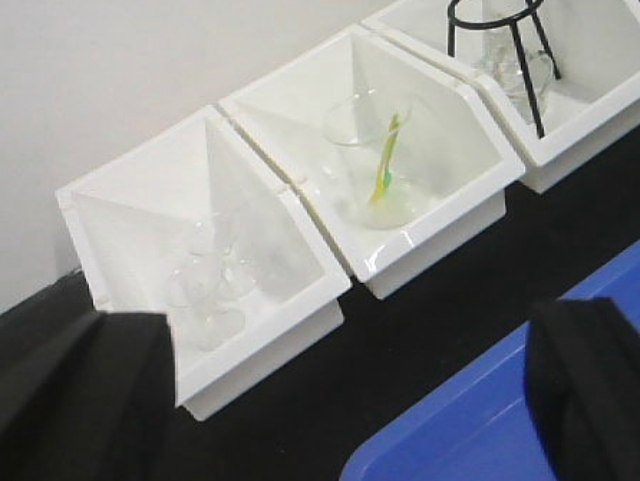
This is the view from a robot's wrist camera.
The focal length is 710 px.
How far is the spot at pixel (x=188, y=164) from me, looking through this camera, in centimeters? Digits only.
65.4
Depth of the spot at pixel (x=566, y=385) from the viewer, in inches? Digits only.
4.2
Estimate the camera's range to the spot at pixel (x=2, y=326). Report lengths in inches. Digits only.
27.9
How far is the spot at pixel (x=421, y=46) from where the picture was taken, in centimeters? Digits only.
59.0
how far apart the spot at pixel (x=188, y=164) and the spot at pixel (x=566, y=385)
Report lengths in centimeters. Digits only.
57.8
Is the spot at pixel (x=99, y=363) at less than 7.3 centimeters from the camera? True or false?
false
